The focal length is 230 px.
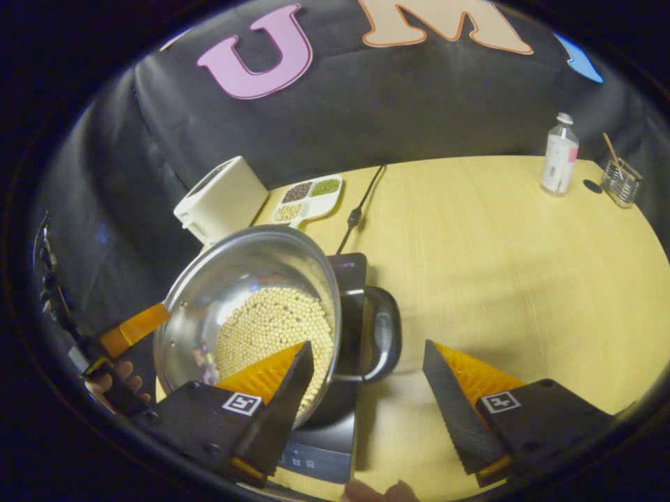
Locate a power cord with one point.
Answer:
(354, 217)

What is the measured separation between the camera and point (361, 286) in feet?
0.803

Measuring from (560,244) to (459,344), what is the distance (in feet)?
0.775

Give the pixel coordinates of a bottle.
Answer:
(560, 155)

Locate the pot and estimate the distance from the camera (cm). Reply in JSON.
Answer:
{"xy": [236, 278], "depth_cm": 29.1}

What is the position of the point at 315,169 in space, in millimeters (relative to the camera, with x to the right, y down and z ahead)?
(-54, -230, 531)

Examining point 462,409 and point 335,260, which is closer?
point 462,409

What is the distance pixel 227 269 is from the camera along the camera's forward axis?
28.6cm

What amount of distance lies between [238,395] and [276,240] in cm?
19.9

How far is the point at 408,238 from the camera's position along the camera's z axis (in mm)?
336

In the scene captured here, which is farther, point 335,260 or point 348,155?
point 348,155

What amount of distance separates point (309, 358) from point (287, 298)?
0.428 ft

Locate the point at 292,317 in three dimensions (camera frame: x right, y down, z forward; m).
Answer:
(-0.050, 0.084, 0.241)

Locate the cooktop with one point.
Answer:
(321, 454)

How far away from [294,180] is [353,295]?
1.418ft

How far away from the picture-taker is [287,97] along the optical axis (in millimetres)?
359

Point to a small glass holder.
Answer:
[620, 180]

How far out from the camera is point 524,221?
0.261 m

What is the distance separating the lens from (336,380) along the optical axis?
0.186 m

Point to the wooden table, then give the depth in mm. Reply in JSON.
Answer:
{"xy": [516, 265], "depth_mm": 229}

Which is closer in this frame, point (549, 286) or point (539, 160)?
point (549, 286)

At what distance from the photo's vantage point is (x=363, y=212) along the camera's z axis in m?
0.417

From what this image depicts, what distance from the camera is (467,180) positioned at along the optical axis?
0.369 meters
